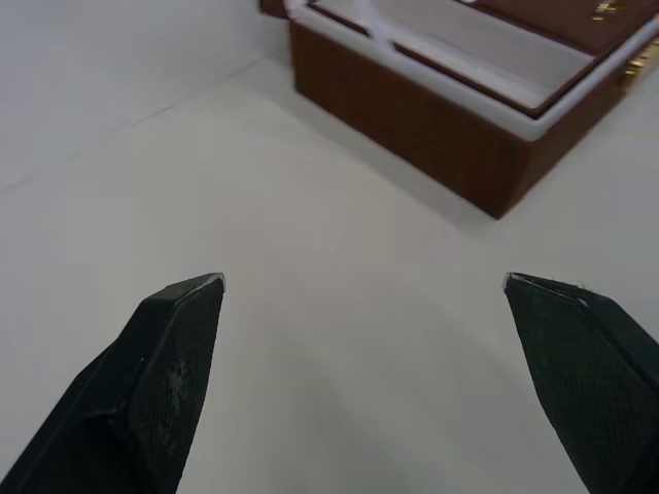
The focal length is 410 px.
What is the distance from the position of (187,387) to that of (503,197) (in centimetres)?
17.9

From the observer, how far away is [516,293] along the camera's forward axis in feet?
0.318

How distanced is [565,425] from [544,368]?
1.1 centimetres

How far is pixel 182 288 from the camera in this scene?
0.083m

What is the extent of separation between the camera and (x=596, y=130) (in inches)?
9.88

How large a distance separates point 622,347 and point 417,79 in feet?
0.571

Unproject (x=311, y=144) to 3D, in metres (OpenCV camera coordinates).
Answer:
(-0.012, -0.065, 0.263)

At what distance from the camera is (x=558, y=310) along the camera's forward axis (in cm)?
8.0

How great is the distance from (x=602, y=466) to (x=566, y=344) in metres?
0.020

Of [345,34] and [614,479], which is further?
[345,34]

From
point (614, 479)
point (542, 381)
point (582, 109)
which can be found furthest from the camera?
point (582, 109)

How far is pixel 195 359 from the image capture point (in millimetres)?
80

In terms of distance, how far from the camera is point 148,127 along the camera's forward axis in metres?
0.283

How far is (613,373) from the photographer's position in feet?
0.210

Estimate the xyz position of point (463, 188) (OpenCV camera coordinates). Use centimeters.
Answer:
(7.3, -3.0, 22.2)

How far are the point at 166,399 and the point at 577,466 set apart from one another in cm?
7.4

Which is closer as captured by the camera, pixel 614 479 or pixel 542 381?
pixel 614 479

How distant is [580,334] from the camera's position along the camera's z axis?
7.2cm

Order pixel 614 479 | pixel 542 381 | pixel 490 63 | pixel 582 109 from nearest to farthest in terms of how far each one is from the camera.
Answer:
pixel 614 479 < pixel 542 381 < pixel 582 109 < pixel 490 63

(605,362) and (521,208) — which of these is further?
(521,208)

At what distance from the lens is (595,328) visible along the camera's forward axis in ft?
0.226

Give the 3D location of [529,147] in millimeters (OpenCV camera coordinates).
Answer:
(89, -43, 180)
